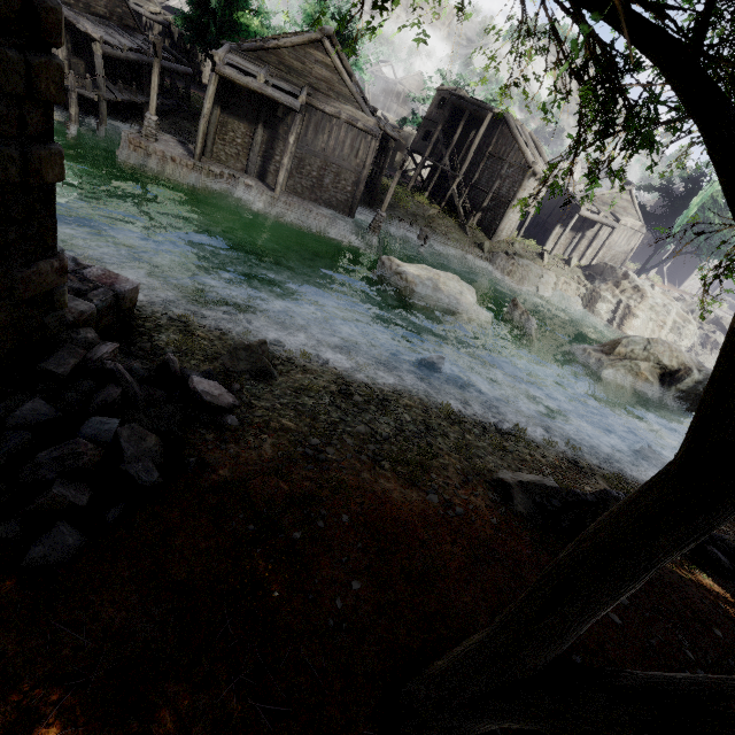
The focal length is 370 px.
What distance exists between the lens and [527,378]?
682 inches

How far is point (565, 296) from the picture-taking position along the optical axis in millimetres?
31516

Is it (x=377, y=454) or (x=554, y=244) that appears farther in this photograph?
(x=554, y=244)

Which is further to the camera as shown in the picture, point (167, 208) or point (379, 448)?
point (167, 208)

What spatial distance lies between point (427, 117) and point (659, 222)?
28.8m

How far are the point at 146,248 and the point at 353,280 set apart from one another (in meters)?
9.32

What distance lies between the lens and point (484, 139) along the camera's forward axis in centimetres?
3409

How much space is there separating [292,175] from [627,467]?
24.2m

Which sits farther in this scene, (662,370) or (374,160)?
(374,160)

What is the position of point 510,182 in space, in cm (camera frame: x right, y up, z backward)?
(1274, 1653, -3275)

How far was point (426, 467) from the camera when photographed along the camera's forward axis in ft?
22.8

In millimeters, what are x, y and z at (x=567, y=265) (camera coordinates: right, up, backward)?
(20142, 10216, -36938)

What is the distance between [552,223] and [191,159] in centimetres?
3494

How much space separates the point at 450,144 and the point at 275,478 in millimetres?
37393

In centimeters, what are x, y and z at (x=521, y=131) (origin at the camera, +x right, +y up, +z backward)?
(1420, 2169, -3378)

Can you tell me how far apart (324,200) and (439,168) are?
15553 millimetres

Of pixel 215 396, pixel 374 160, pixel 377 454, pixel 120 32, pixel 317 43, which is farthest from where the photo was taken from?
pixel 374 160

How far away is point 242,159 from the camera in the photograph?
23.5 m

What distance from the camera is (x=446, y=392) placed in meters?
11.6

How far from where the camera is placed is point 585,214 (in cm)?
3578

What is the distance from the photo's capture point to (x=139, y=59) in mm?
23812

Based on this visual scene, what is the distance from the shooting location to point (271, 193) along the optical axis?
22172mm

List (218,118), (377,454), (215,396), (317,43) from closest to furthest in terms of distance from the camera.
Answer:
(215,396)
(377,454)
(317,43)
(218,118)
